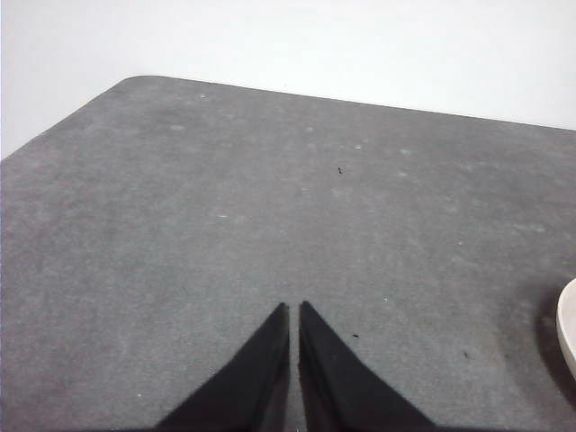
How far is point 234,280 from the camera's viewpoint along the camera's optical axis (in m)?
0.305

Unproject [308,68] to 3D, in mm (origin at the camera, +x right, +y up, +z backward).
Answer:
(23, 250, -691)

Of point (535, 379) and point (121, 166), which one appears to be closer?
point (535, 379)

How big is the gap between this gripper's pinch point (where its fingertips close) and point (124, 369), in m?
0.158

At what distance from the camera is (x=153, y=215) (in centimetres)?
36.3

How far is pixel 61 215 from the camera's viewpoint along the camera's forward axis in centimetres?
34.7

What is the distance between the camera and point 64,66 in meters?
0.691

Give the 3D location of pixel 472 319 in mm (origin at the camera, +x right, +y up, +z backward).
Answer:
(129, -75, -300)

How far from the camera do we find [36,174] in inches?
15.65

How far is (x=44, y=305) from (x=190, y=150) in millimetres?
259

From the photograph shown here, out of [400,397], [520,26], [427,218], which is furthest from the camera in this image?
[520,26]

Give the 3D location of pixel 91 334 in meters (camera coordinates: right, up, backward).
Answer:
(-0.124, -0.072, -0.251)

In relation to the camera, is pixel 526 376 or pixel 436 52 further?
pixel 436 52

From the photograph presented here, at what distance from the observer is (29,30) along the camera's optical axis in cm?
65.9

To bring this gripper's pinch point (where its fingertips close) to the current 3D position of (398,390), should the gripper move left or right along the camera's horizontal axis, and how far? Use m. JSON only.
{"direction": "right", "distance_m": 0.060}

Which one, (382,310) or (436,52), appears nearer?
(382,310)

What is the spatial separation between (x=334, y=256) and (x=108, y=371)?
186 mm

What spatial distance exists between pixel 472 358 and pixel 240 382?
237 millimetres

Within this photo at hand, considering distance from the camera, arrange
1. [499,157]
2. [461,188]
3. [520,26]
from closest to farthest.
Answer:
[461,188] < [499,157] < [520,26]

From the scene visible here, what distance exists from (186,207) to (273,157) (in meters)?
0.149

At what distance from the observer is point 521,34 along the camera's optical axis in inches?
25.72

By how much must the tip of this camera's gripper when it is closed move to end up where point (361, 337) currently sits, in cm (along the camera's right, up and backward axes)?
(4.3, -5.1, -15.0)

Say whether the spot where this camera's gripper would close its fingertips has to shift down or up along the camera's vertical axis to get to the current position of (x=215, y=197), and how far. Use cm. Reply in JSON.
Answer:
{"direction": "up", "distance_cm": 4.9}

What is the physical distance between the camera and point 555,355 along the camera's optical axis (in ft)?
0.922

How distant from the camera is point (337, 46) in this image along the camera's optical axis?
0.671m

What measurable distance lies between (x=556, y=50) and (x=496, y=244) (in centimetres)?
46.7

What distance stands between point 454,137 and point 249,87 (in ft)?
1.145
